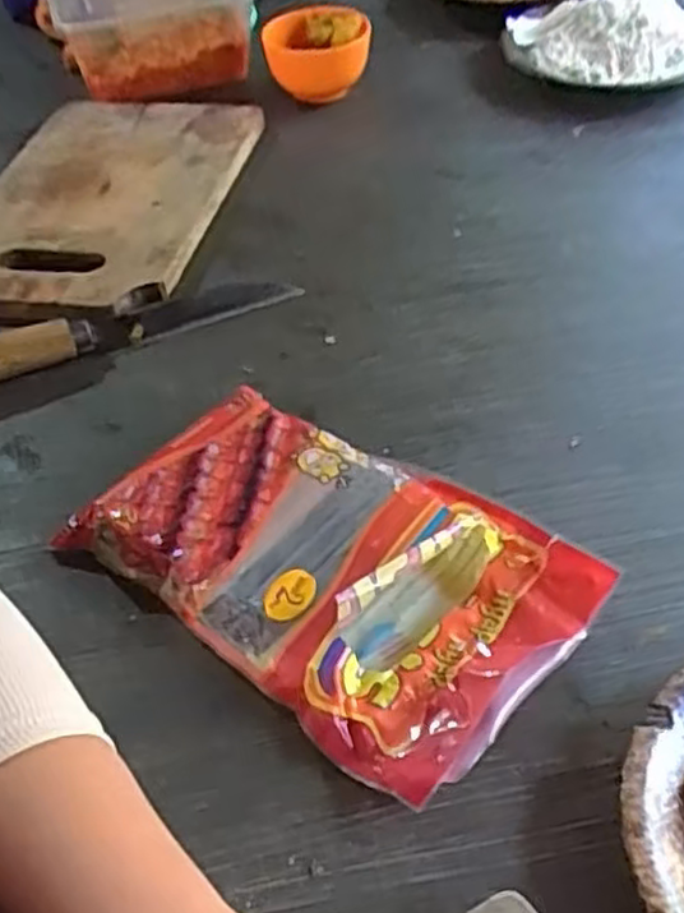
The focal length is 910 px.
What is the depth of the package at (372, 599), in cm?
43.1
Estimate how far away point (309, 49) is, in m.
0.73
